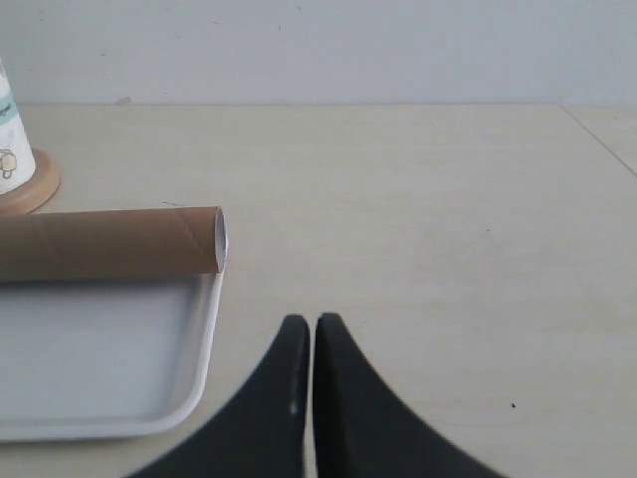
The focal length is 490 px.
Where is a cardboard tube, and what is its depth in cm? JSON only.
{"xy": [146, 243], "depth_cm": 34.4}
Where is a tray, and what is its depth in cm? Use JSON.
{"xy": [105, 358], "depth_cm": 32.6}
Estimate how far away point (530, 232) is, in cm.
44.3
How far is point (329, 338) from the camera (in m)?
0.102
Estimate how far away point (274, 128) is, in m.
0.608
